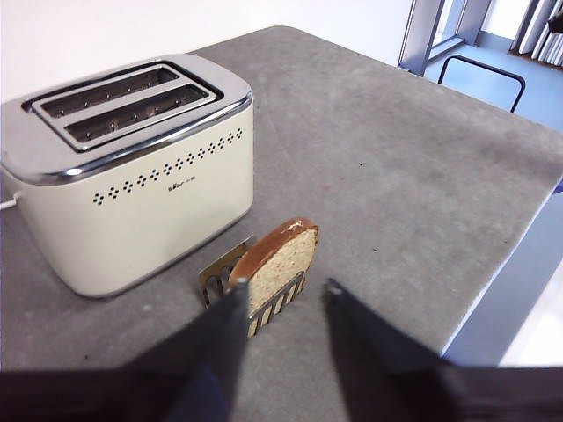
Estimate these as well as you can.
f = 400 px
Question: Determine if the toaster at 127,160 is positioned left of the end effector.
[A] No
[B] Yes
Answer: B

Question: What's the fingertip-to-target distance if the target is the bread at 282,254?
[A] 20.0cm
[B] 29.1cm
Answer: A

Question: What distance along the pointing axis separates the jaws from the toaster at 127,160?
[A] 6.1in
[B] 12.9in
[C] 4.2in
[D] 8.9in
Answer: D

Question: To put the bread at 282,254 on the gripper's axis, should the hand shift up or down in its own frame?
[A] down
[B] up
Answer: A

